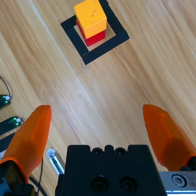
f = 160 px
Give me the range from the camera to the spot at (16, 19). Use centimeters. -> ~33.5 centimeters
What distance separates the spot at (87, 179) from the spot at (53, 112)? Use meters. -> ~0.277 meters
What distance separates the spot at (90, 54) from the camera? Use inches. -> ~12.8 inches
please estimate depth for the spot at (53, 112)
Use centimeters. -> ~32.8 centimeters
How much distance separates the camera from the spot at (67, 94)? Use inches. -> ~12.9 inches
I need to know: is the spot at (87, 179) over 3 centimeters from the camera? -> yes
